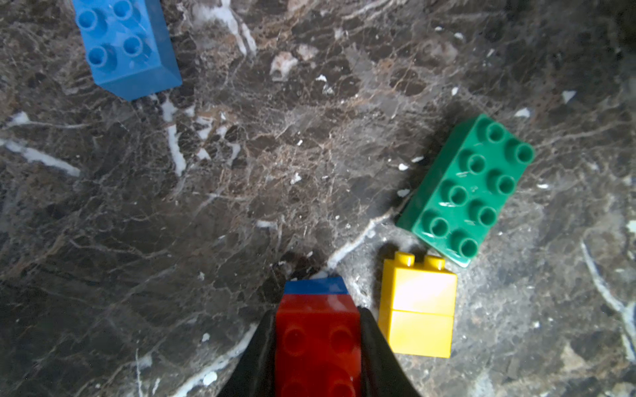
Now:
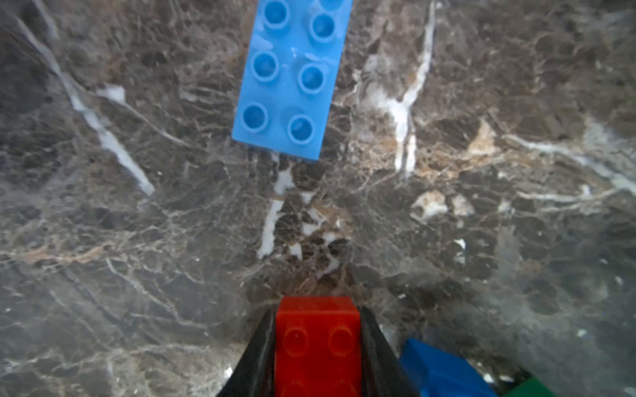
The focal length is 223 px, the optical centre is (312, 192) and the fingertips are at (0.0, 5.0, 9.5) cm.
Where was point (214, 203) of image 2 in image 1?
[127, 155]
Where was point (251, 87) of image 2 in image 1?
[87, 40]
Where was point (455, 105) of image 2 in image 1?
out of view
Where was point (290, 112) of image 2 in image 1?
[120, 39]
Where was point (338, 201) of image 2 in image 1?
[215, 101]
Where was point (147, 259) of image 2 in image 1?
[99, 224]
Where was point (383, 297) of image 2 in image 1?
[286, 151]
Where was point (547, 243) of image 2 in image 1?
[386, 40]
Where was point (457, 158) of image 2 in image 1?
[284, 20]
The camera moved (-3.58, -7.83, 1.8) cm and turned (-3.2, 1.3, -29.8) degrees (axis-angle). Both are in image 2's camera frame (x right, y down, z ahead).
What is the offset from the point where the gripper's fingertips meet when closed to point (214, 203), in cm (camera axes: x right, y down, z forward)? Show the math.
Same point in image 1: (127, 155)
Lens distortion: small
With the camera's turn undone = (127, 155) rotated by (3.2, -1.3, 29.8) degrees = (162, 49)
Disparity in y = 49 − 203 = -154 px
Pixels from centre = 49 − 192 = -143 px
Depth = (focal length × move down − pixels from centre × move ahead) ÷ disparity = (223 × (-7.83) − (-143) × 1.8) ÷ (-154) = (-1746.09 − (-257.4)) ÷ (-154) = -1488.69 ÷ (-154) = 9.7 cm
Right of the camera = (x − centre x) × depth ÷ focal length = (214 − 312) × 9.7 ÷ 223 = -4.3 cm
Down from the camera = (y − centre y) × depth ÷ focal length = (203 − 192) × 9.7 ÷ 223 = 0.5 cm
From the fingertips = (right, down, depth) − fingertips = (-4.3, 0.5, 9.7) − (0.0, 5.0, 9.5) = (-4.3, -4.5, 0.2) cm
Between the fingers? no
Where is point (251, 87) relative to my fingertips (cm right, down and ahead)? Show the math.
Same point in image 1: (87, 40)
Lens distortion: small
With the camera's turn undone = (87, 40) rotated by (3.2, -1.3, 29.8) degrees = (182, -84)
Disparity in y = -84 − 87 = -171 px
Pixels from centre = -84 − 192 = -276 px
Depth = (focal length × move down − pixels from centre × move ahead) ÷ disparity = (223 × (-7.83) − (-276) × 1.8) ÷ (-171) = (-1746.09 − (-496.8)) ÷ (-171) = -1249.29 ÷ (-171) = 7.3 cm
Right of the camera ≈ -2.0 cm
Down from the camera ≈ -3.2 cm
From the fingertips = (right, down, depth) − fingertips = (-2.0, -3.2, 7.3) − (0.0, 5.0, 9.5) = (-2.0, -8.2, -2.2) cm
Between the fingers? no
